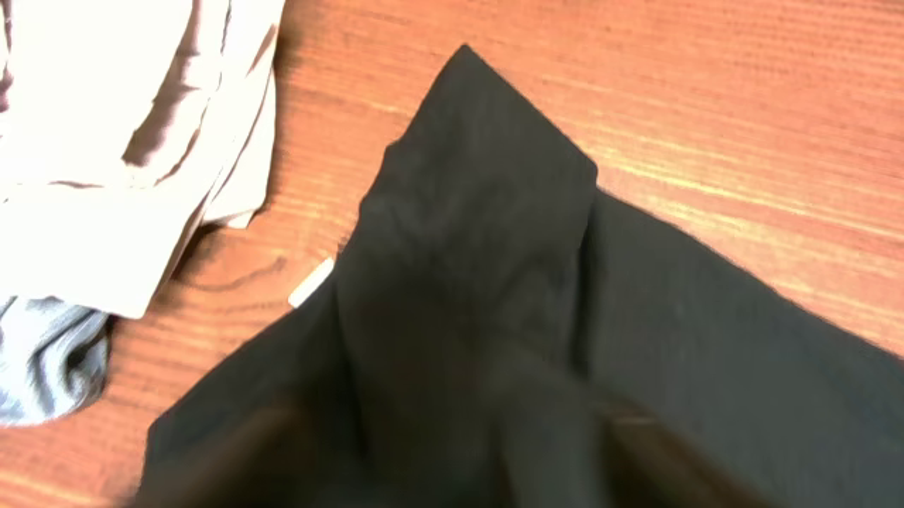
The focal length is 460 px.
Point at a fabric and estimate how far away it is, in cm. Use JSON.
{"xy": [51, 330], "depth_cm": 17.9}
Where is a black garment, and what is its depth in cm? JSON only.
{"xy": [531, 359], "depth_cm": 21.0}
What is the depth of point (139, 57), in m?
0.18
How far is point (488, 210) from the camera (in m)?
0.22
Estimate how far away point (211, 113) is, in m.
0.21
